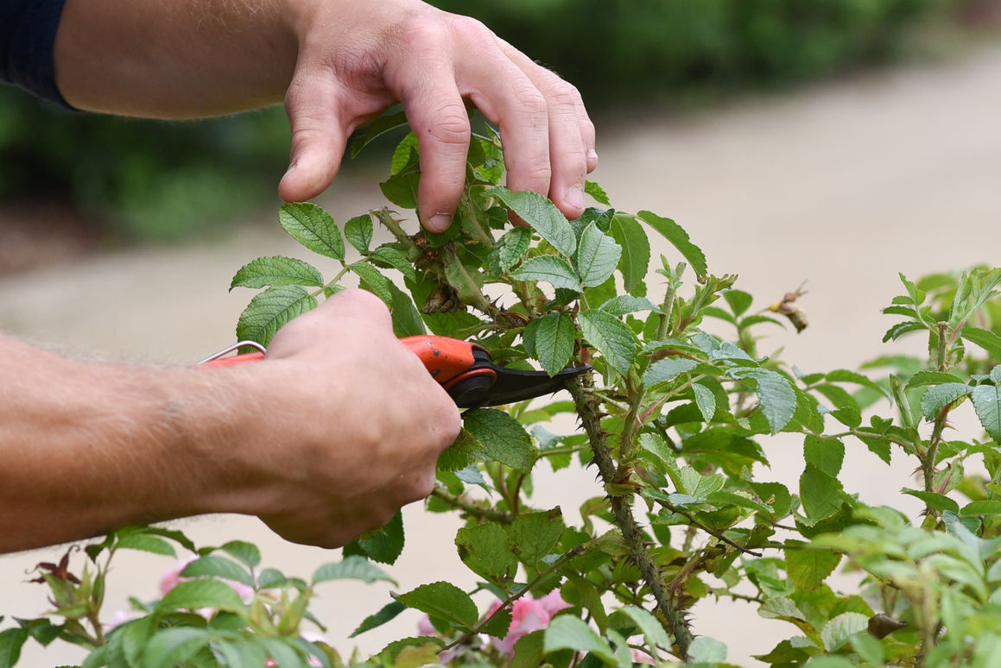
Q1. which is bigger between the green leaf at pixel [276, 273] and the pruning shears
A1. pruning shears

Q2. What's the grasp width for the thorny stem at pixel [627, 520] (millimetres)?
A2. 9

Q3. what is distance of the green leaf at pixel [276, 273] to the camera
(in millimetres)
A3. 767

